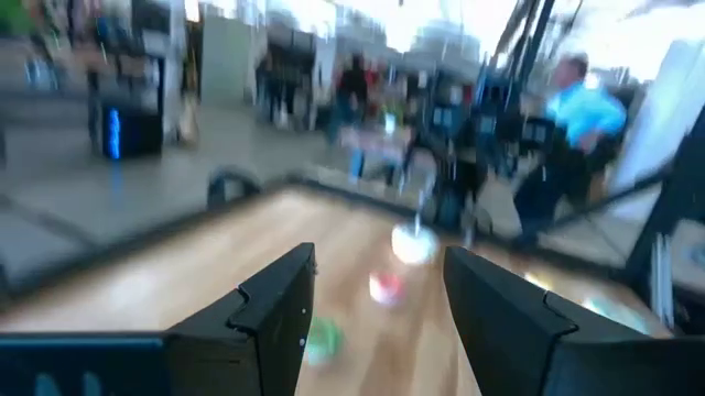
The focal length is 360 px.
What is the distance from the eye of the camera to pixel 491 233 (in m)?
0.748

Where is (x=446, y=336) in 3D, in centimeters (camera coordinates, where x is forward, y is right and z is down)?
(41.9, 10.8, 15.9)

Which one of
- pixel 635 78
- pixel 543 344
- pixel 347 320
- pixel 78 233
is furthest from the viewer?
pixel 635 78

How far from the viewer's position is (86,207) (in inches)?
95.33

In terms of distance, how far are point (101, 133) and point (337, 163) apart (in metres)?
2.401

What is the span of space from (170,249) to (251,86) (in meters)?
4.562

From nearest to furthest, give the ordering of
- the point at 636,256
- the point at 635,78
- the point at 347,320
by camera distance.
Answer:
the point at 347,320, the point at 636,256, the point at 635,78

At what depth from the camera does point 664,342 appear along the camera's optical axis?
0.042 metres

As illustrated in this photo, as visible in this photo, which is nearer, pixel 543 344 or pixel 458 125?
pixel 543 344

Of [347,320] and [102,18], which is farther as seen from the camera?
[102,18]

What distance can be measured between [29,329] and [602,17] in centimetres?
371.5

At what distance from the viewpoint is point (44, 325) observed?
316 mm

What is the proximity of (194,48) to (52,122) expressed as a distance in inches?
62.55

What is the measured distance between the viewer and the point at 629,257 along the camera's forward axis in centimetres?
68.3

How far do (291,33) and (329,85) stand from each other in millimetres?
797

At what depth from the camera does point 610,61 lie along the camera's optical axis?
9.940 ft

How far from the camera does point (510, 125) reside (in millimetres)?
527

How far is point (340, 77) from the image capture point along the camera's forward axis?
3926mm

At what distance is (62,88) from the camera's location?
10.310 feet

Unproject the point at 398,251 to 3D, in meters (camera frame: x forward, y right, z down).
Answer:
(0.615, 0.074, 0.086)

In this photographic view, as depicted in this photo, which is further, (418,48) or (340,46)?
(340,46)

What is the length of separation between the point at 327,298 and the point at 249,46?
15.420 feet

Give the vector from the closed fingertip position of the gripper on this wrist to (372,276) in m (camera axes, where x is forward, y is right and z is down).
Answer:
(0.407, 0.016, 0.089)

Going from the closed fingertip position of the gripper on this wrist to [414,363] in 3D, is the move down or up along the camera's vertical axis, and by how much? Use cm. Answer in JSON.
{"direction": "down", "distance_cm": 14.7}

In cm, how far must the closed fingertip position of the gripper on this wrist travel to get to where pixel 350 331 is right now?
31.0

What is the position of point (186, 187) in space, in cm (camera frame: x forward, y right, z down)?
(309.8, -146.8, -12.3)

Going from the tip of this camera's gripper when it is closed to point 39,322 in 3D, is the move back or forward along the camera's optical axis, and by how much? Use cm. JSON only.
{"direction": "forward", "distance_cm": 20.8}
